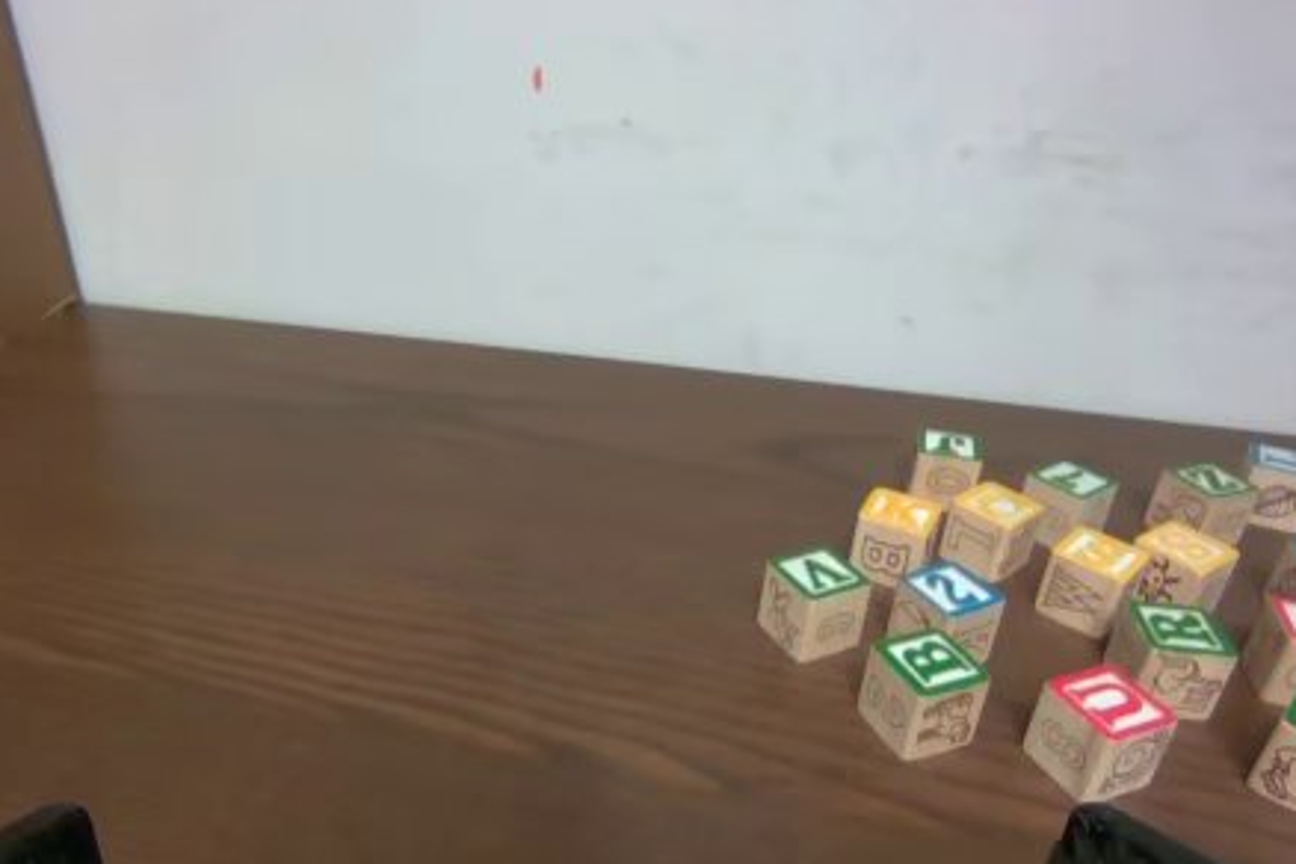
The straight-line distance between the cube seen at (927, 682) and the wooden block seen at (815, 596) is 54 mm.
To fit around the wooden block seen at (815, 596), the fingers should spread 38 mm.
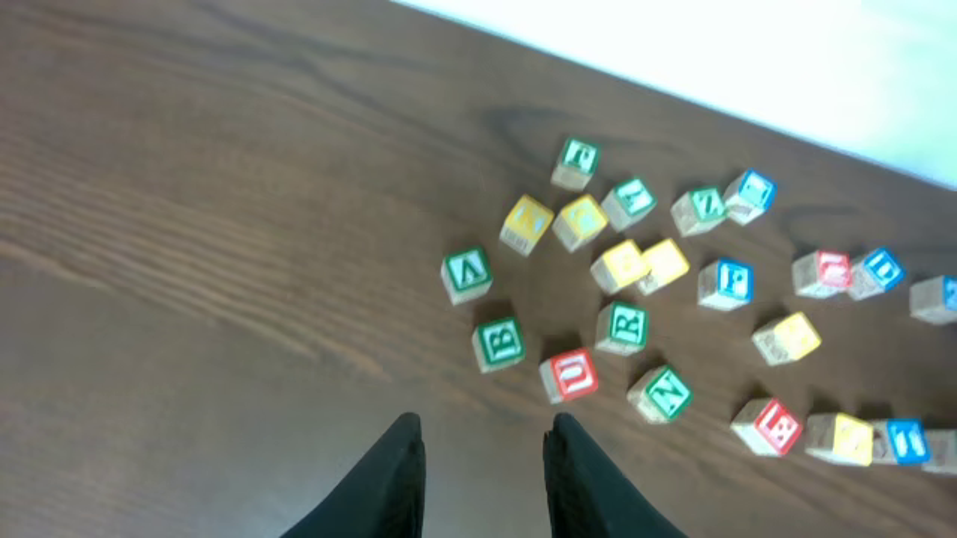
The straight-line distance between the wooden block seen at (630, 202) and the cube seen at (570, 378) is 157 mm.
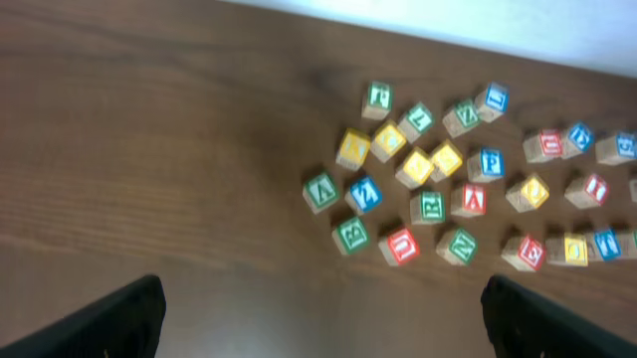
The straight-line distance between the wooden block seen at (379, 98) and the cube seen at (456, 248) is 199 mm.
